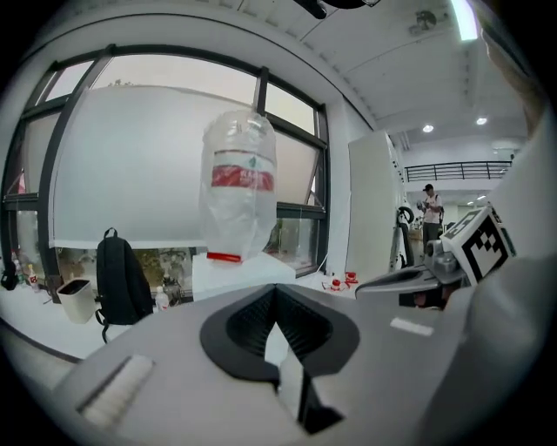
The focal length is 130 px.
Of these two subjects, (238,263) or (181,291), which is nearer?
(238,263)

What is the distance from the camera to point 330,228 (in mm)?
1416

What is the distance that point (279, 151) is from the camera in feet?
3.897

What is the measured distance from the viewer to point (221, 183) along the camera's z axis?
316 millimetres

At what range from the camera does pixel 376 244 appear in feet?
3.290

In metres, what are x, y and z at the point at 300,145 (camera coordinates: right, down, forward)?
(0.266, -0.834, 1.332)

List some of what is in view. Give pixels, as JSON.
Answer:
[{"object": "big windows", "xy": [157, 165]}]

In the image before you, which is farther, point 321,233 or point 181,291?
point 321,233

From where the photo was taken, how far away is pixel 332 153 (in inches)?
54.66

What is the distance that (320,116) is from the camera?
145.0 centimetres

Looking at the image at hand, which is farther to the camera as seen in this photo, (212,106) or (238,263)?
(212,106)

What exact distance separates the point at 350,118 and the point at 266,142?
170.4 cm

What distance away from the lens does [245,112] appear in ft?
1.061

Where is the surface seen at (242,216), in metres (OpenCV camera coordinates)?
(-0.088, -0.012, 0.329)

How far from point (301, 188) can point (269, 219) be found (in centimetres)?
110.4

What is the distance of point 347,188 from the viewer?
1247mm

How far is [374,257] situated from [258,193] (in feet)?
3.982

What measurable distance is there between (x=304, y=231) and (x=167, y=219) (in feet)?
4.211
